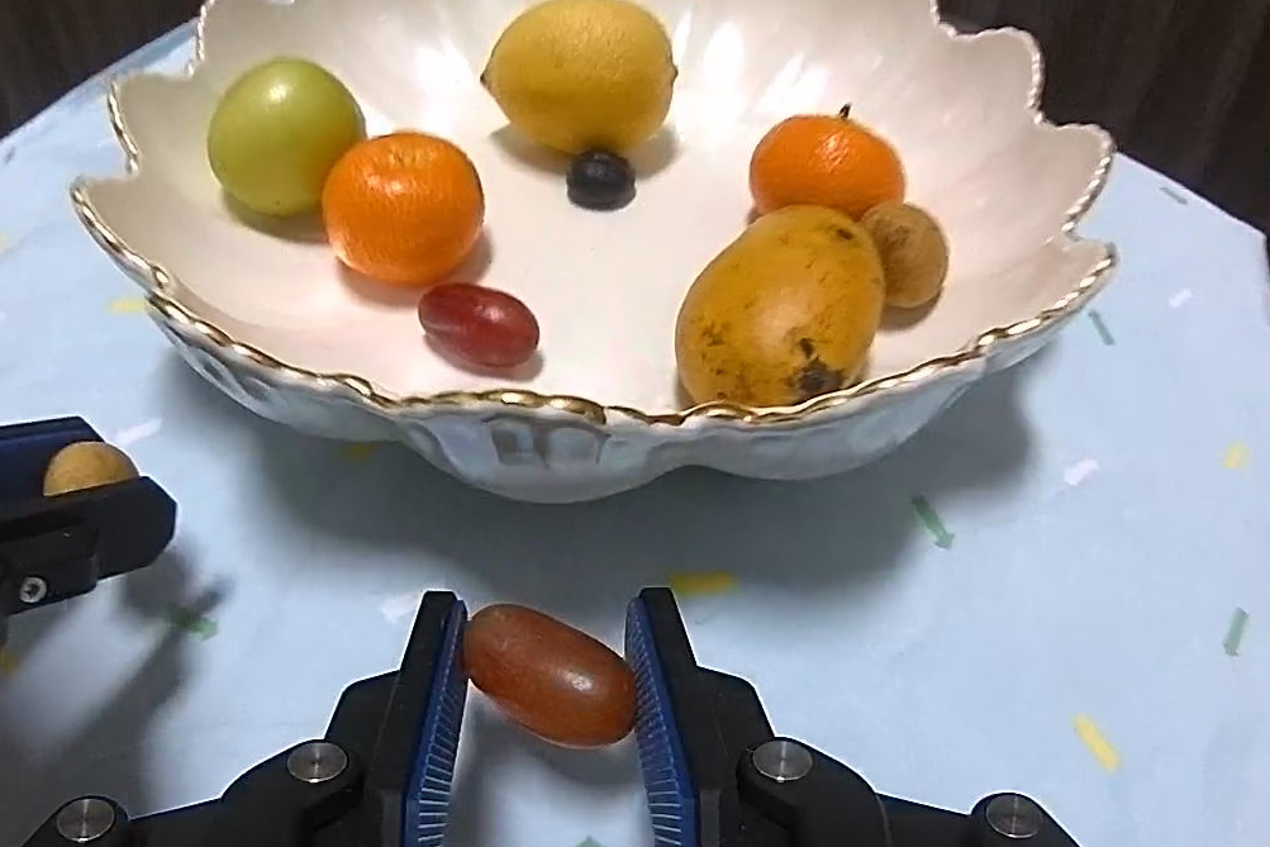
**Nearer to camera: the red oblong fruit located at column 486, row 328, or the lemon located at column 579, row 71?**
red oblong fruit

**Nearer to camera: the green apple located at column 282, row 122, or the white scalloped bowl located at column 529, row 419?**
white scalloped bowl

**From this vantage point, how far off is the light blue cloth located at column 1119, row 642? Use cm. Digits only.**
14.1

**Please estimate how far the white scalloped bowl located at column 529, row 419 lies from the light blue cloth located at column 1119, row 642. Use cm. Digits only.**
15.0

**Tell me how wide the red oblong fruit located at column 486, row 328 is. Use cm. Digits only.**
1.9

